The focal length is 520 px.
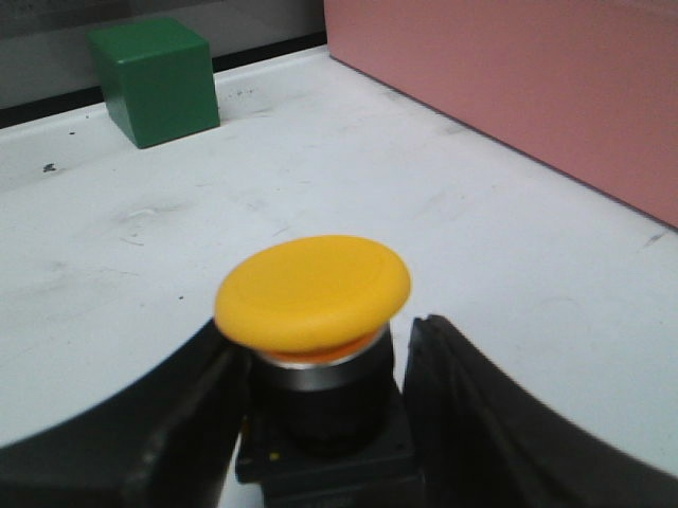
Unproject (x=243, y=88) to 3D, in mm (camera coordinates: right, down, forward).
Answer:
(-64, -93, 342)

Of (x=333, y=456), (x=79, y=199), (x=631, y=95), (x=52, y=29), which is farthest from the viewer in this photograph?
(x=52, y=29)

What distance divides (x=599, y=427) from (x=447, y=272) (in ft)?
0.251

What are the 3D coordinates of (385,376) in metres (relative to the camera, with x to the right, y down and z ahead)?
(0.009, 0.029, 0.105)

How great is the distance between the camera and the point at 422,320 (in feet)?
0.368

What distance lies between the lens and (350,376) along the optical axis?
9.8cm

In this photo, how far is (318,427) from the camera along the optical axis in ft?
0.329

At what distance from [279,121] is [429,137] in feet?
0.294

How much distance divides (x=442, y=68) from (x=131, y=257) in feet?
0.637

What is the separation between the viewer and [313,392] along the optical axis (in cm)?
9.8

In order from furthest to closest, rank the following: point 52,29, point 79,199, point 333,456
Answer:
point 52,29 > point 79,199 > point 333,456

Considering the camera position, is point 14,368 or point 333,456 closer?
point 333,456

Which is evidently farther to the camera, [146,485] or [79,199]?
[79,199]

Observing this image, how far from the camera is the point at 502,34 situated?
254 millimetres

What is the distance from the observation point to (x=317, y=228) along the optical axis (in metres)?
0.234

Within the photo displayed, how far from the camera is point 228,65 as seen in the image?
0.371 metres

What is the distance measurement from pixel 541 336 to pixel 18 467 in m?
0.168

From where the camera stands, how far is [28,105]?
0.304 metres

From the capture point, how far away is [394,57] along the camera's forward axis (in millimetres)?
323

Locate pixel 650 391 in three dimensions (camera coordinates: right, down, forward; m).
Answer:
(0.101, 0.052, 0.171)

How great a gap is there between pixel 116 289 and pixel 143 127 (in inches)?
4.24

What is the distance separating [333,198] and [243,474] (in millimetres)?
164

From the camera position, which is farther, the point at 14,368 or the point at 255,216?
the point at 255,216
